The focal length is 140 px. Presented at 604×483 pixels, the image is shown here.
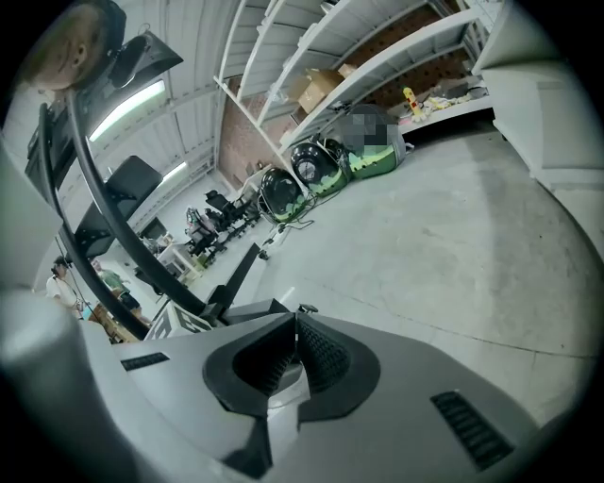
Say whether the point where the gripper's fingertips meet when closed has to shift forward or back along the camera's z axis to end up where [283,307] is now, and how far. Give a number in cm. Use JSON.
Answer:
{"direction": "forward", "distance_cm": 12.3}

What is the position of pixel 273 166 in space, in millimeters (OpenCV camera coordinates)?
(-532, -1638, 2784)

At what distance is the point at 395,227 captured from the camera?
0.345 metres

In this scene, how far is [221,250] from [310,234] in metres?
2.946

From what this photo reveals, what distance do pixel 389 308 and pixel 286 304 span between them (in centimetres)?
27.0

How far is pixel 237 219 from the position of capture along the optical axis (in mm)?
2776

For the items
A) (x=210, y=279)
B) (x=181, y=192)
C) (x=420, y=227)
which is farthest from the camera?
(x=181, y=192)

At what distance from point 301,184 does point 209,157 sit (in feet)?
16.925

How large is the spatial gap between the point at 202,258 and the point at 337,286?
340.3cm

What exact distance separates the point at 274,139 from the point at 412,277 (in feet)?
9.262

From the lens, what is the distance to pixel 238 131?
104.06 inches

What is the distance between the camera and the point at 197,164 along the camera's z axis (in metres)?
4.073

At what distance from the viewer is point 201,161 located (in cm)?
410.4

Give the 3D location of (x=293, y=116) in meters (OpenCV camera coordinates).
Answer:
(-0.062, -1.779, 1.610)

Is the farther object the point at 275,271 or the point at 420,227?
the point at 275,271

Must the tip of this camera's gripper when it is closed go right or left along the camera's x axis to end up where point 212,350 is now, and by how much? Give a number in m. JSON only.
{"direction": "left", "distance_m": 0.030}

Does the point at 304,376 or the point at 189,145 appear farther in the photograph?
the point at 189,145

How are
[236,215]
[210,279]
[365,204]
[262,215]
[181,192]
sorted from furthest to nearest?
1. [181,192]
2. [236,215]
3. [210,279]
4. [262,215]
5. [365,204]

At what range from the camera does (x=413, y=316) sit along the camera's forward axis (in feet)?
0.564

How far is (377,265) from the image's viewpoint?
299mm

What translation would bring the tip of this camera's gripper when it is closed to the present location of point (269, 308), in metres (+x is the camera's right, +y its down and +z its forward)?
(-0.038, 0.048, 0.105)

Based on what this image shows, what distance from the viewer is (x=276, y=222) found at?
1.215 metres

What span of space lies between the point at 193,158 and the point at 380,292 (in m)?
5.624

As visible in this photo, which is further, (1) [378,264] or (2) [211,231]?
(2) [211,231]

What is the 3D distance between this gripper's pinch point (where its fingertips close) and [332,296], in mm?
233

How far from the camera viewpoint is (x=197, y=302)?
0.331 m

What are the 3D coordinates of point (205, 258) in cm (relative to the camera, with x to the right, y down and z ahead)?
(-208.0, 32.9, 287.7)
